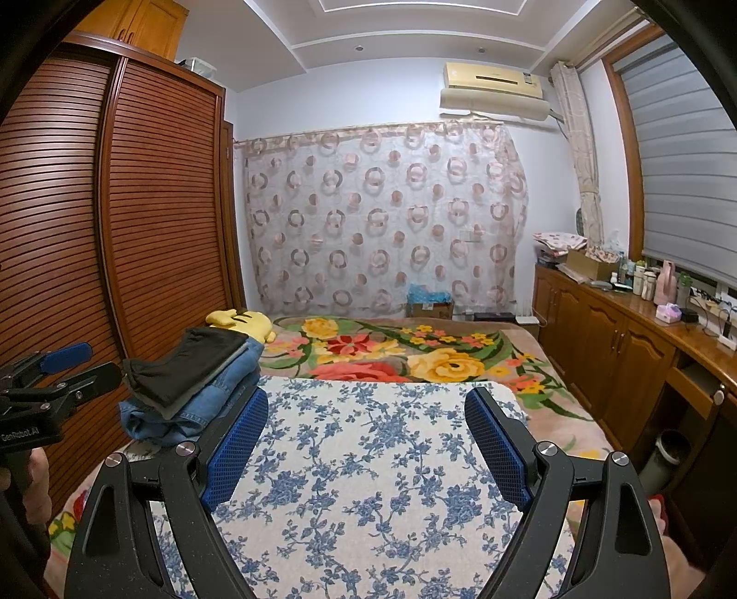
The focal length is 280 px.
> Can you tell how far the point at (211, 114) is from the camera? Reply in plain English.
Along the camera's viewing axis, the point at (211, 114) is 1.03 m out.
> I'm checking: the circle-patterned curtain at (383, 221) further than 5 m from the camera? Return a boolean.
False
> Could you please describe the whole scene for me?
This is a bedroom with a bed covered in floral fabrics, a slatted wooden wardrobe on the left and a long wooden cabinet on the right. A patterned curtain hangs on the far wall near an air conditioner, and a stack of folded clothes sits on the bed. Black gripper jaws with blue pads are visible in the foreground.
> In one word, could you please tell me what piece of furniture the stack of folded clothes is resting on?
Bed
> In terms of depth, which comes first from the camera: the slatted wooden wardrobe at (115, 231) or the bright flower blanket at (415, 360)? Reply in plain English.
Comparing the slatted wooden wardrobe at (115, 231) and the bright flower blanket at (415, 360), the smaller distance from the camera belongs to the slatted wooden wardrobe.
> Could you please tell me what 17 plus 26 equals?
17 plus 26 equals 43.
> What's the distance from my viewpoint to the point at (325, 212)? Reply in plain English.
The distance from the camera to the point at (325, 212) comes out to 2.11 m.
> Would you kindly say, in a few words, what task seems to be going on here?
Folding and stacking clothes
